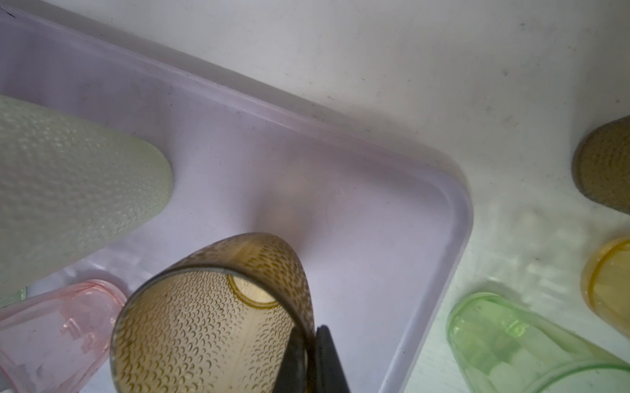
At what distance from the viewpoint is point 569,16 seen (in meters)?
0.157

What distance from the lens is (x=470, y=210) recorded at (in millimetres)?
169

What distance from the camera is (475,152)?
0.168m

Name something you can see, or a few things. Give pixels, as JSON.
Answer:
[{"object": "yellow-amber glass", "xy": [624, 282]}, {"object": "bright green glass", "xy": [527, 353]}]

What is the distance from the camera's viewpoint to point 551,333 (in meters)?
0.128

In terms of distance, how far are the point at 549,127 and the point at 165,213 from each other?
0.890 ft

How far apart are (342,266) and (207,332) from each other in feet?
0.309

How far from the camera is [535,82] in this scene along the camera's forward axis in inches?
6.39

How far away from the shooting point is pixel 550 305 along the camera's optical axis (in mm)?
181

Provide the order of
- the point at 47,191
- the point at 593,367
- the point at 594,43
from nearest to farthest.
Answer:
the point at 47,191, the point at 593,367, the point at 594,43

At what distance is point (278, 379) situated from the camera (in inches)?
2.67

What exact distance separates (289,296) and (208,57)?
0.158 meters

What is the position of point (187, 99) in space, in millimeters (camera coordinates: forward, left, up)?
(165, 87, 62)

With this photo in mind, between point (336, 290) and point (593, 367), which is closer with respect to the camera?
point (593, 367)

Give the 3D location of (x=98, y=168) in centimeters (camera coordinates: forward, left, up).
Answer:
(10.8, 9.8, 1.2)

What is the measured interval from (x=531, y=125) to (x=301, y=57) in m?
0.159

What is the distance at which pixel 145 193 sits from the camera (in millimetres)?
142

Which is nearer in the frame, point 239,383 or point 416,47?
point 239,383
